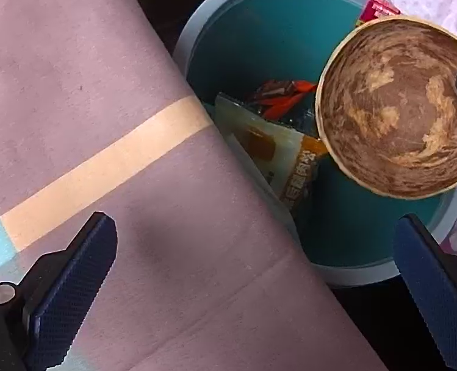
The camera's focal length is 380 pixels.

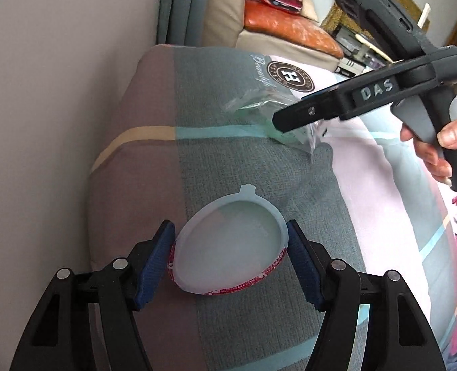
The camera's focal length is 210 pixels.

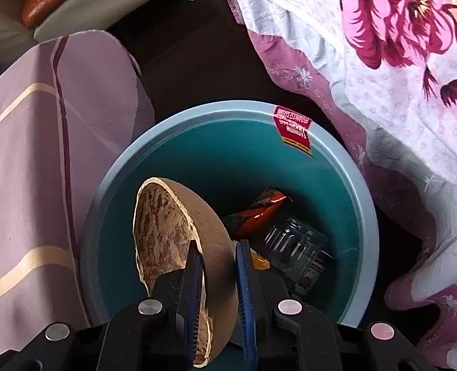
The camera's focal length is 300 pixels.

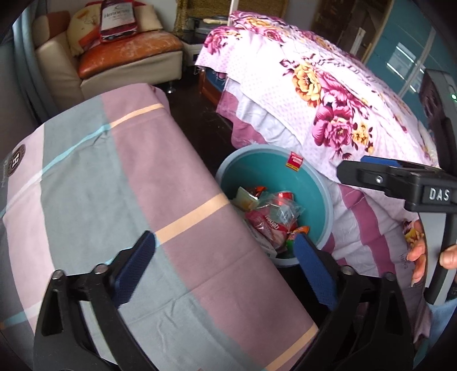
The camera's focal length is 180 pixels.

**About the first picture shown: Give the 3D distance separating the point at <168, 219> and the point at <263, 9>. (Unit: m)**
It's about 0.207 metres.

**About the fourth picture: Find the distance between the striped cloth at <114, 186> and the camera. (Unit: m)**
Looks like 0.194 metres.

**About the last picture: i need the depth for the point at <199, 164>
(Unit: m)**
The camera is 0.232 metres from the point at <199, 164>.

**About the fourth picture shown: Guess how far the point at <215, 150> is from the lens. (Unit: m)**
0.909 metres or so.

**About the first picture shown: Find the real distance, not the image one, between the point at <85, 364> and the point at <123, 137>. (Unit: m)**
0.090 metres

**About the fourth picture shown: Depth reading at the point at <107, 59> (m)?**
0.597 metres, roughly.

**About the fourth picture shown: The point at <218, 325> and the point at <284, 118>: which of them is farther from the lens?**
The point at <284, 118> lies farther out.

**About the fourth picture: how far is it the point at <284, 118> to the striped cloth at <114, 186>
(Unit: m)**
The distance is about 0.431 metres.

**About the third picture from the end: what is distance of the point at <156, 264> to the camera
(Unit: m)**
It's about 0.085 metres away.

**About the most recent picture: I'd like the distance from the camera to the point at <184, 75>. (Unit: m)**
I'd estimate 1.186 metres.

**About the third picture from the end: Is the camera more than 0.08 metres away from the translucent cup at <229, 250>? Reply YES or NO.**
YES.

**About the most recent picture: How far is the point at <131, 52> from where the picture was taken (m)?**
I'd say 0.657 metres.

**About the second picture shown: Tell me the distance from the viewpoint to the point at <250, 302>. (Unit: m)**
Depth: 0.128 metres.

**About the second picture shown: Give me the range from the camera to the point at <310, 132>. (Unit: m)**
Roughly 0.187 metres from the viewpoint.

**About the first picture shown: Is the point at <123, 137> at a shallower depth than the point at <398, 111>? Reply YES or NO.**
YES.

